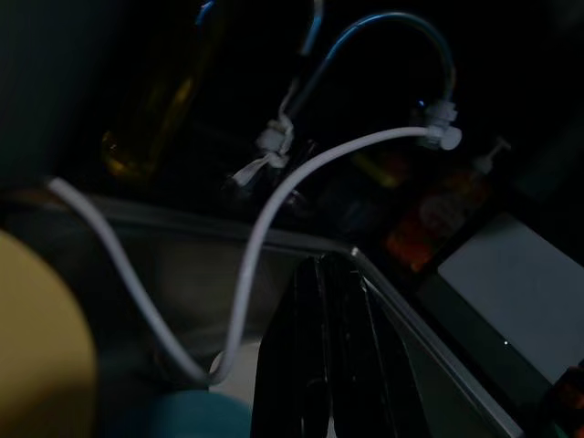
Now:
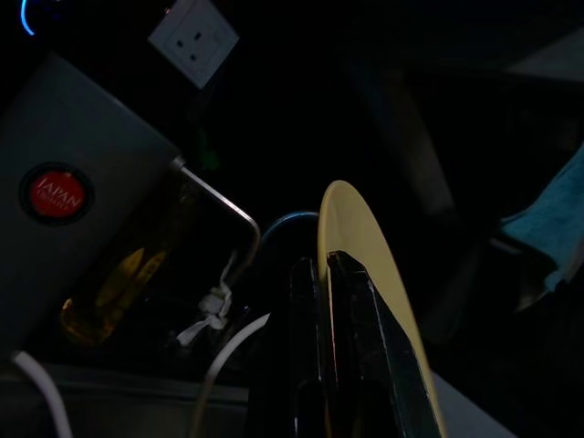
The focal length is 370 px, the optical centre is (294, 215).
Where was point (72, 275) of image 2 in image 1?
[76, 78]
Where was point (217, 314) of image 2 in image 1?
[277, 151]
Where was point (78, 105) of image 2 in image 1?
out of view
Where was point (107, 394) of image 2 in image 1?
[162, 230]
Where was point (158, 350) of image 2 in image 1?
[216, 191]
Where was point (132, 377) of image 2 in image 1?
[188, 215]
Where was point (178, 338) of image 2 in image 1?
[234, 177]
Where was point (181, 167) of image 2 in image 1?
out of view
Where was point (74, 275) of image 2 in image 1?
[79, 79]
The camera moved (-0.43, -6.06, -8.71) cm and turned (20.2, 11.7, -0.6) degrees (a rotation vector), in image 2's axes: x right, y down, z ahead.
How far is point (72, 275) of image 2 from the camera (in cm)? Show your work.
In image 1: (76, 78)
Lens distortion: small
Without the rotation = (76, 78) rotated by (-20.2, -11.7, 0.6) degrees = (-19, 202)
Shift in x = -19 - 72 = -91 px
Pixels from centre = -19 - 294 = -313 px
Depth = (focal length × move right - pixels from centre × move ahead) / shift = (370 × (-0.43) - (-313) × (-8.71)) / (-91) = (-159.1 - 2726.23) / (-91) = -2885.33 / (-91) = 31.7 cm
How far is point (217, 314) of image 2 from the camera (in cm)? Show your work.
In image 1: (277, 151)
Lens distortion: small
Without the rotation = (277, 151) rotated by (-20.2, -11.7, 0.6) degrees = (199, 283)
Shift in y = 283 - 314 = -31 px
Pixels from centre = 283 - 215 = 68 px
Depth = (focal length × move down - pixels from centre × move ahead) / shift = (370 × (-6.06) - 68 × (-8.71)) / (-31) = (-2242.2 - (-592.28)) / (-31) = -1649.92 / (-31) = 53.2 cm
